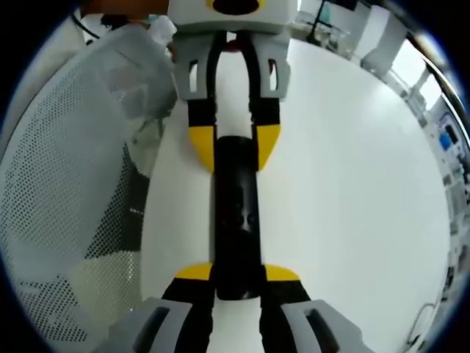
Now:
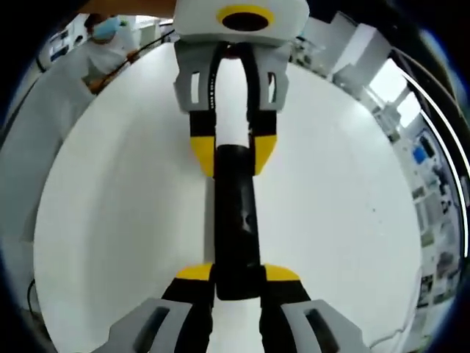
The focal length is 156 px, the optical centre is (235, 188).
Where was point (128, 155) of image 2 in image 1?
[311, 157]
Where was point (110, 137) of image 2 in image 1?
hidden
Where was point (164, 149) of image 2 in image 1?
[337, 153]
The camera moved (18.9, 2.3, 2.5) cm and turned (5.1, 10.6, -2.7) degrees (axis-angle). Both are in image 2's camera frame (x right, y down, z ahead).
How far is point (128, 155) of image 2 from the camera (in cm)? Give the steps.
In image 1: (311, 157)
Lens distortion: too large to triangulate
Depth: about 15.6 cm
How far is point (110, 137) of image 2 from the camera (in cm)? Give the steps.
In image 1: hidden, so can't triangulate
Depth: about 15.8 cm
